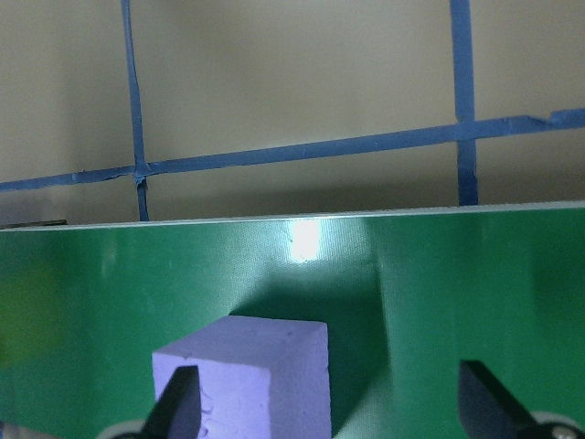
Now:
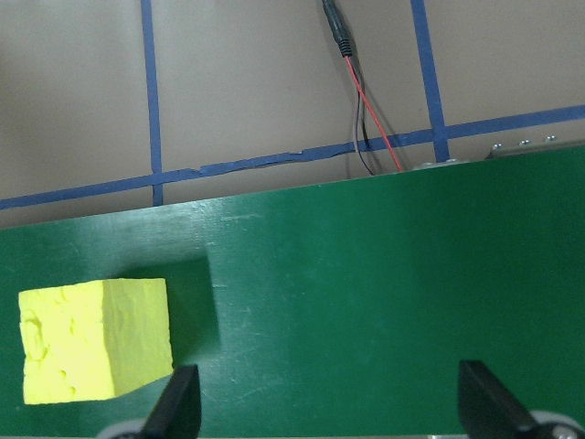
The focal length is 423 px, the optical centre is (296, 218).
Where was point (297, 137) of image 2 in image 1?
out of view
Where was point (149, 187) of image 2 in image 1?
[451, 145]
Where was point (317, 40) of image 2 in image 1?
out of view
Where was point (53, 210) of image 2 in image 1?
[294, 172]
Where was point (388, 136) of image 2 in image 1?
out of view
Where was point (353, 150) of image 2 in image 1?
out of view
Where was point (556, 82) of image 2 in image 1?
out of view
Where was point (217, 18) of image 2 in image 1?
out of view
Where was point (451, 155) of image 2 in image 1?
out of view
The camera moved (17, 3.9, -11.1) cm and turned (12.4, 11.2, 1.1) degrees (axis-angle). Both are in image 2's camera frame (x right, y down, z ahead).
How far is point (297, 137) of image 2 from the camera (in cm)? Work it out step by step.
In image 1: out of view, so can't triangulate
Estimated depth: about 34.6 cm
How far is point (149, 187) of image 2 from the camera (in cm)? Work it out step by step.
In image 1: (451, 145)
Lens distortion: small
Without the rotation = (451, 145) rotated by (-12.4, -11.2, -1.1) degrees = (360, 237)
Parallax in x = 360 - 149 = 211 px
Pixels from centre = 360 - 296 = 64 px
Depth = (focal length * move right - pixels from centre * move ahead) / parallax = (423 * 17 - 64 * (-11.1)) / 211 = (7191 - (-710.4)) / 211 = 7901.4 / 211 = 37.4 cm
